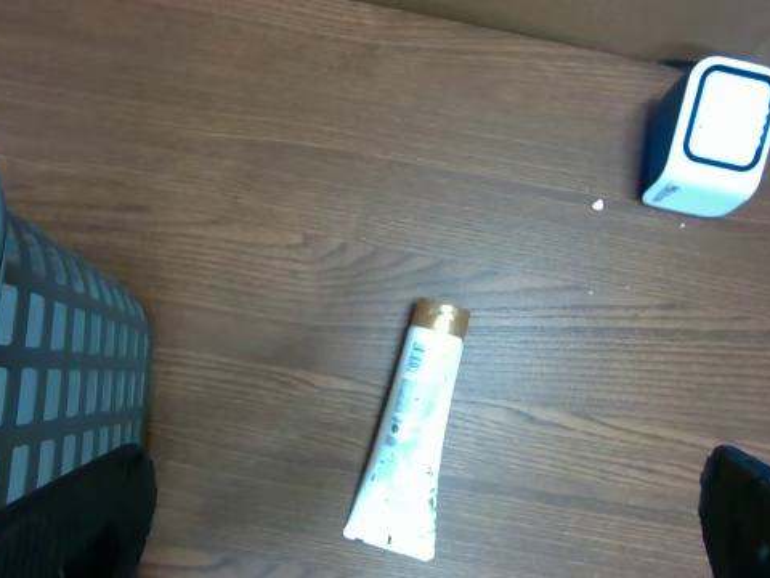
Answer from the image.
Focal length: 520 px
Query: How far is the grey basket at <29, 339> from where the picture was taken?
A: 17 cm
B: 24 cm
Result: B
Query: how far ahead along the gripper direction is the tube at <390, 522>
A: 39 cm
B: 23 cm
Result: B
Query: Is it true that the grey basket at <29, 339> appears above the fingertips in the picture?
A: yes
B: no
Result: A
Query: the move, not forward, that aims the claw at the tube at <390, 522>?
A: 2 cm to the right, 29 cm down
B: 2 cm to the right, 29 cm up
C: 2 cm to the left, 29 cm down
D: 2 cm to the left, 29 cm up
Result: C
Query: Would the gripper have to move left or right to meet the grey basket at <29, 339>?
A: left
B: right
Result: A
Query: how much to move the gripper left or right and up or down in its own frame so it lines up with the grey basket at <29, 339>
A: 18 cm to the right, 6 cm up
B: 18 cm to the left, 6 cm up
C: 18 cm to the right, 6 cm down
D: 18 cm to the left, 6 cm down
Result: D
